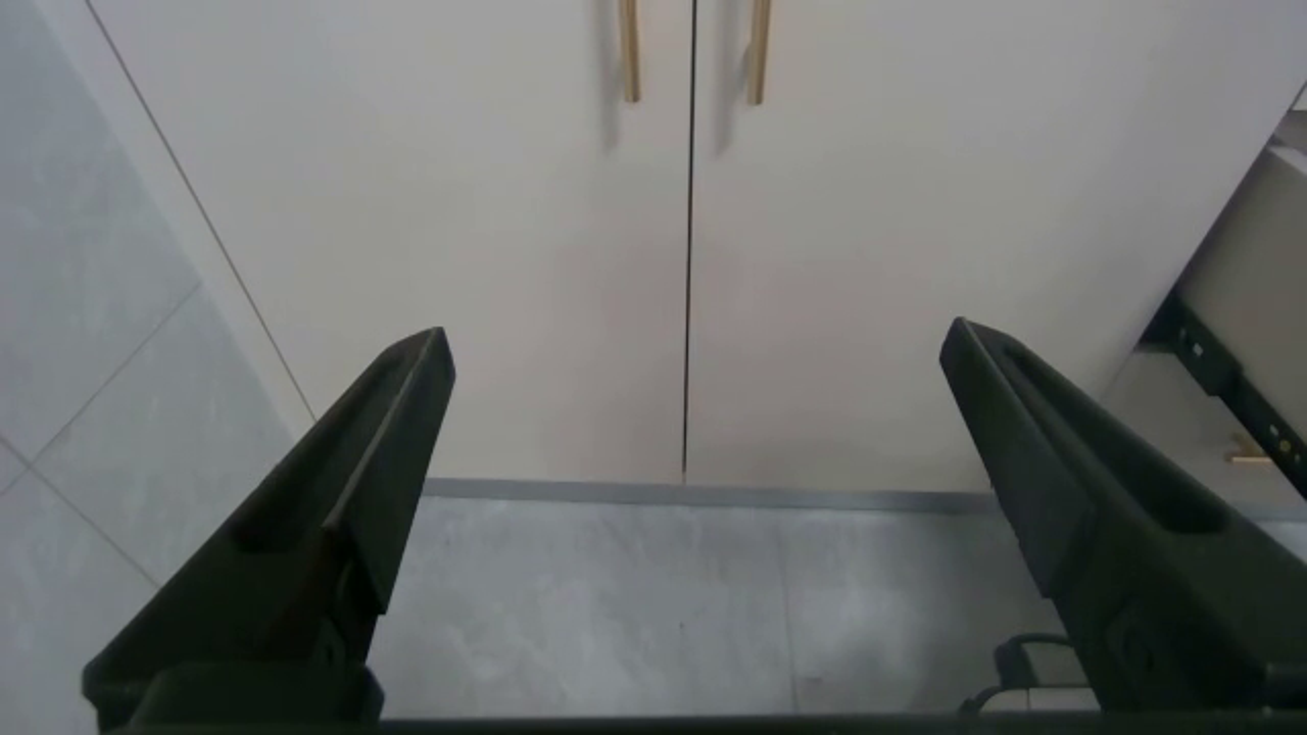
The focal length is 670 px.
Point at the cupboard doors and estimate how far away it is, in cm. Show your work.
Location: (858, 225)
Edge pixels: (693, 246), (1195, 246)
Apparent size = 1195 - 693 = 502 px
Real size ≈ 37.8 cm
Distance = focal length × real size / apparent size = 670 × 37.8 / 502 = 50.5 cm
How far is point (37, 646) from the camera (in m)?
0.445
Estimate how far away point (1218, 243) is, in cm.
50.0
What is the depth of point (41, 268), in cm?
43.5
